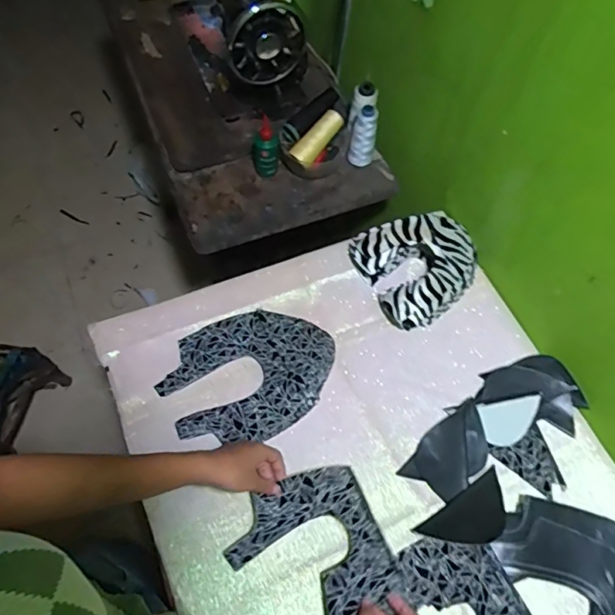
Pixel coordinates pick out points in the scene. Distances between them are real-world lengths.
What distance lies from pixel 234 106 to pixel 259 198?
21.8 cm

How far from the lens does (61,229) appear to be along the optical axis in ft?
5.936

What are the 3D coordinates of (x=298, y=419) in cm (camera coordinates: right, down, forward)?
(-1.3, 15.7, 70.8)

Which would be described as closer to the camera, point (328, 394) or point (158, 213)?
point (328, 394)

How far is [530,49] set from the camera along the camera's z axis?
630 millimetres

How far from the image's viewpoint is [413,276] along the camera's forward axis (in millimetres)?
824

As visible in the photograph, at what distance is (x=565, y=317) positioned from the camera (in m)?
0.729

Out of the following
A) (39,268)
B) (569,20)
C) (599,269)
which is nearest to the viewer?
(569,20)

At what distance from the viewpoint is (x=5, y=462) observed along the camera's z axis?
0.416 metres

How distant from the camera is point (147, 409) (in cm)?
70.7

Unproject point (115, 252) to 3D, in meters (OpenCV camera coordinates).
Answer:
(-0.684, -0.195, 1.785)

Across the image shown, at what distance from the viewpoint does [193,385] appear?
2.394 ft

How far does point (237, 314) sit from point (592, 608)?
0.587 m

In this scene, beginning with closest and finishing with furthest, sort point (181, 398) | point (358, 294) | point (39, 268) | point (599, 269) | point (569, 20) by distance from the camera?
1. point (569, 20)
2. point (599, 269)
3. point (181, 398)
4. point (358, 294)
5. point (39, 268)

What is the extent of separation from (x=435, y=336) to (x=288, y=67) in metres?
0.538

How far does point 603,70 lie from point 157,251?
150.3cm

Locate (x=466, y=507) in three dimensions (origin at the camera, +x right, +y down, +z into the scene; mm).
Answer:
(203, 258, 655)

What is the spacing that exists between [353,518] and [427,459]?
132 millimetres

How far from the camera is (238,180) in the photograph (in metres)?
0.936

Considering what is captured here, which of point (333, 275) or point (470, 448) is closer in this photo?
point (470, 448)

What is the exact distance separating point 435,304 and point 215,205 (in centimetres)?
41.9

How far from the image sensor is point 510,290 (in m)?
0.815

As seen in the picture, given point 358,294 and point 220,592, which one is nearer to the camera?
point 220,592
